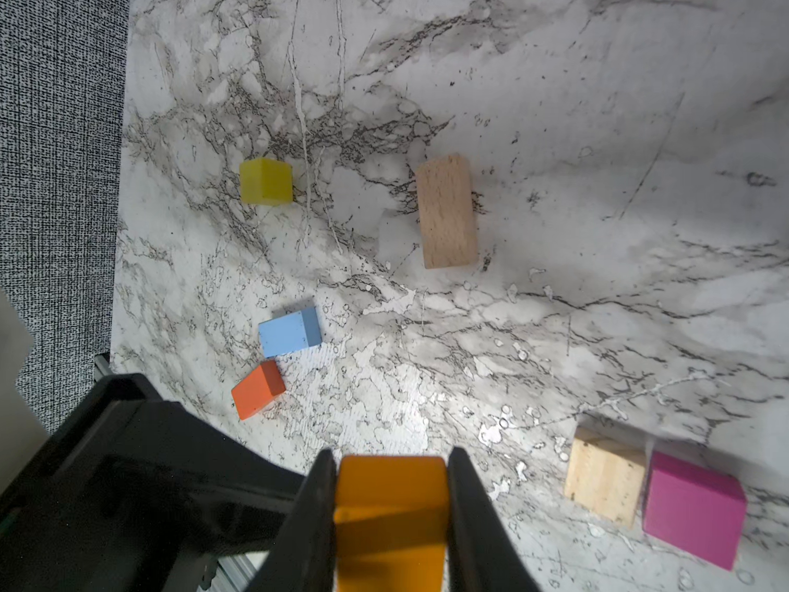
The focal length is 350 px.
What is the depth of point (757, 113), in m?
0.138
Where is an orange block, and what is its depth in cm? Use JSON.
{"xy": [261, 385], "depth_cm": 31.0}
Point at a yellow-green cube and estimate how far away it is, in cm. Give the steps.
Pixel: (264, 176)
Edges: (240, 181), (291, 181)
Apparent size = 291 − 240 = 51 px
Actual size ≈ 4.0 cm
Depth = focal length × actual size ÷ apparent size = 350 × 4.0 ÷ 51 = 27.5 cm
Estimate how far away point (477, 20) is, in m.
0.199
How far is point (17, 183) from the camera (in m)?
0.480
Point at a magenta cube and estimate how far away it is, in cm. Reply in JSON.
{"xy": [696, 502], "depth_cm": 14.2}
